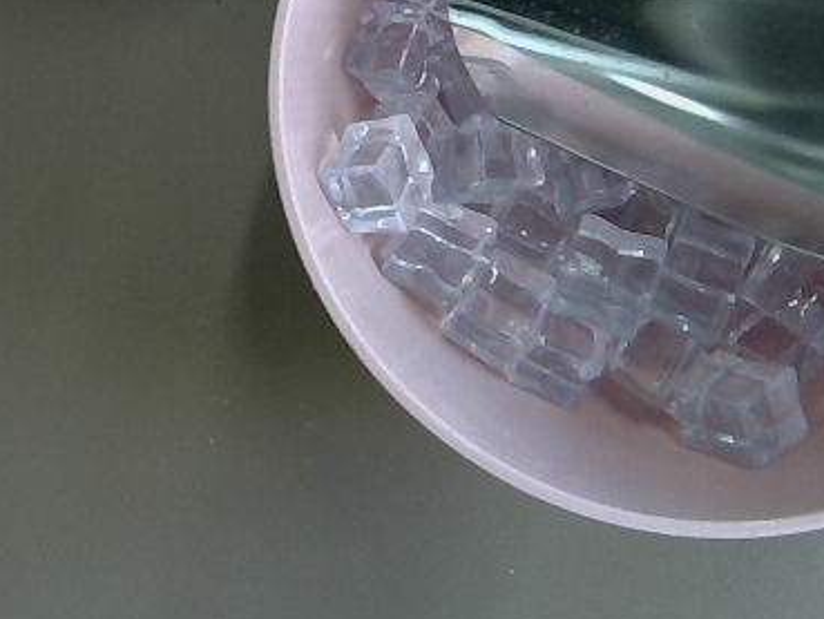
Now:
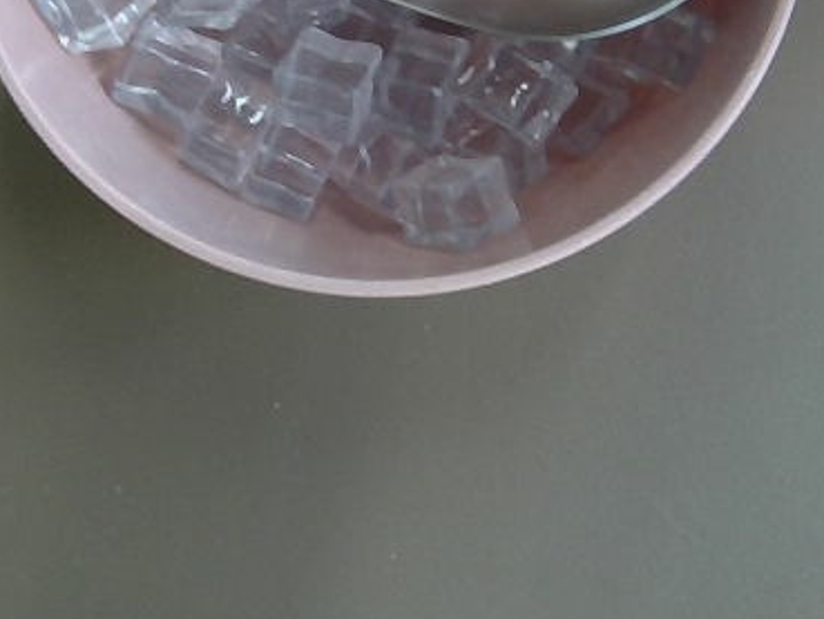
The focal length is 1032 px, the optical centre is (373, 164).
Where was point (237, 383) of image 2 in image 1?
[471, 544]
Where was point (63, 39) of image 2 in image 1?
[342, 212]
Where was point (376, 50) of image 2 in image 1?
[661, 244]
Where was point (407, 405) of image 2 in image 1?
[645, 581]
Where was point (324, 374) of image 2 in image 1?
[560, 542]
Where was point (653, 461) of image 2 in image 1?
out of view
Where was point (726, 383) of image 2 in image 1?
out of view
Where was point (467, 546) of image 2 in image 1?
out of view
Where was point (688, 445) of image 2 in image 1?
out of view
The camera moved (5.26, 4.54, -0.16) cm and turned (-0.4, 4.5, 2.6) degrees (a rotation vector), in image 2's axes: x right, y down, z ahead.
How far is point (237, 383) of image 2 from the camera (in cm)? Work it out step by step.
In image 1: (471, 544)
Lens distortion: small
Corrected for the turn = (471, 544) rotated by (0.4, -4.5, -2.6) degrees = (406, 531)
Parallax in x = 406 - 237 = 169 px
Pixels from centre = 406 - 373 = 33 px
Depth = (focal length * move right - pixels from centre * move ahead) / parallax = (1032 * 5.26 - 33 * (-0.16)) / 169 = (5428.32 - (-5.28)) / 169 = 5433.6 / 169 = 32.2 cm
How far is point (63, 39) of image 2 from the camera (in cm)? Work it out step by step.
In image 1: (342, 212)
Lens distortion: small
Corrected for the turn = (342, 212) rotated by (0.4, -4.5, -2.6) degrees = (263, 208)
Parallax in x = 263 - 63 = 200 px
Pixels from centre = 263 - 373 = -110 px
Depth = (focal length * move right - pixels from centre * move ahead) / parallax = (1032 * 5.26 - (-110) * (-0.16)) / 200 = (5428.32 - 17.6) / 200 = 5410.72 / 200 = 27.1 cm
